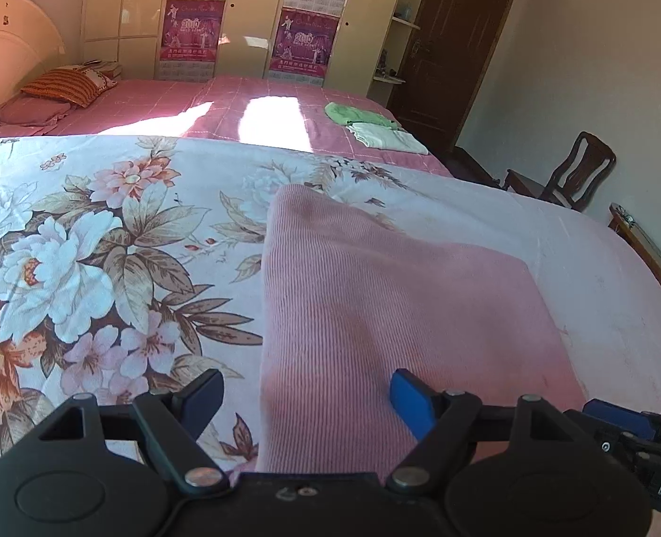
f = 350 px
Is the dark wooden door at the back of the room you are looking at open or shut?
The dark wooden door is shut.
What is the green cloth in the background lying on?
The green cloth is lying on the pink bedding.
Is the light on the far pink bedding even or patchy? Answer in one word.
Patchy
is the floral bedsheet at 81,266 more distant from the lens than the spot at 515,187
Return a boolean.
false
